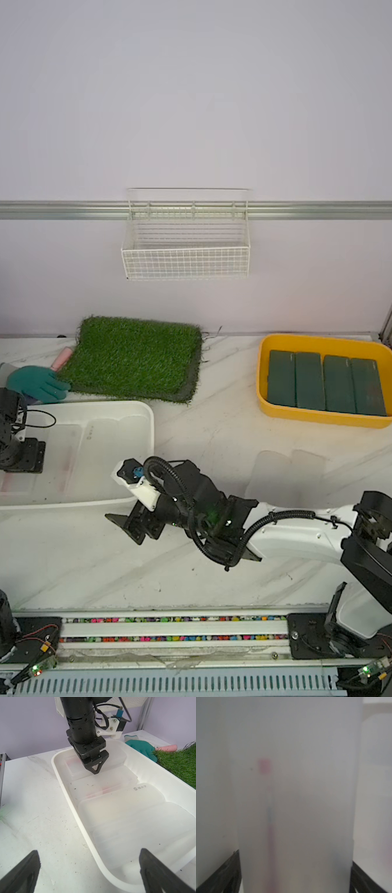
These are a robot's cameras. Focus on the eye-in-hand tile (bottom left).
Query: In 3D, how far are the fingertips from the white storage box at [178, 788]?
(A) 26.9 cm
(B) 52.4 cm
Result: (A)
